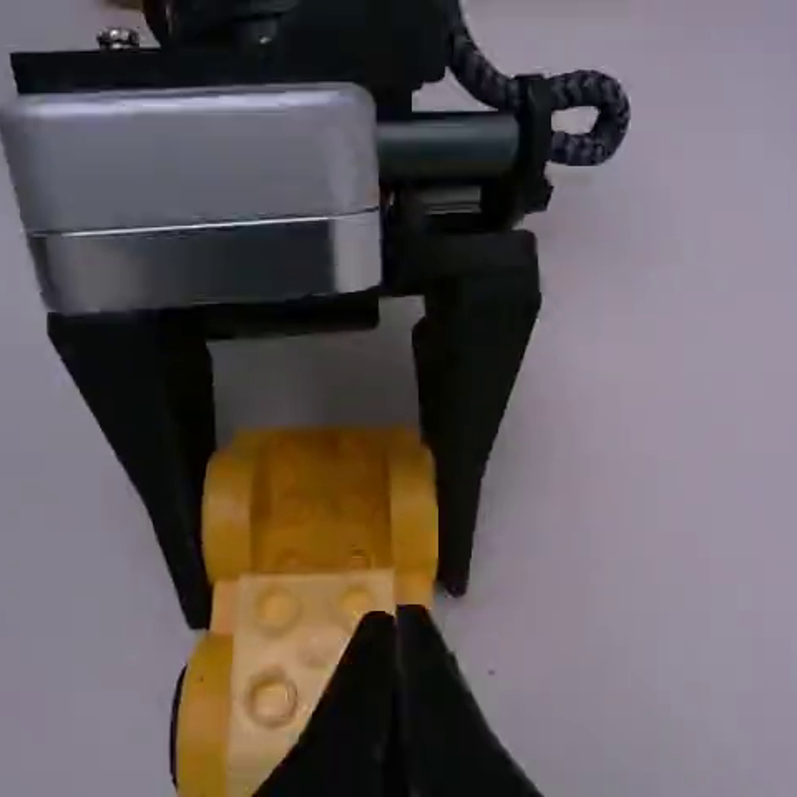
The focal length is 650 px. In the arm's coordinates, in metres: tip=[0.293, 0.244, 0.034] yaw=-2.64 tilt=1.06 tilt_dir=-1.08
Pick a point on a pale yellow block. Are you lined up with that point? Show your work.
Pale yellow block: at (278, 666)
Spot straight below the gripper: (395, 728)
Error right in the picture ≈ -0.025 m
Error up in the picture ≈ 0.007 m
Picture right, in the arm's axes = (cos(yaw), sin(yaw)) = (cos(-2.64), sin(-2.64)) = (-0.877, -0.481)
Picture up, in the arm's axes = (-sin(yaw), cos(yaw)) = (0.481, -0.877)
Move = error right * picture right + error up * picture up = -0.025 * (-0.877, -0.481) + 0.007 * (0.481, -0.877) = (0.025, 0.006) m
Target = tip + move = (0.293, 0.244) + (0.025, 0.006) = (0.318, 0.250) m
Length of the move = sqrt(0.025^2 + 0.006^2) = 0.026 m
Lined up (within 0.02 m)? 0.026 >= 0.02, so no
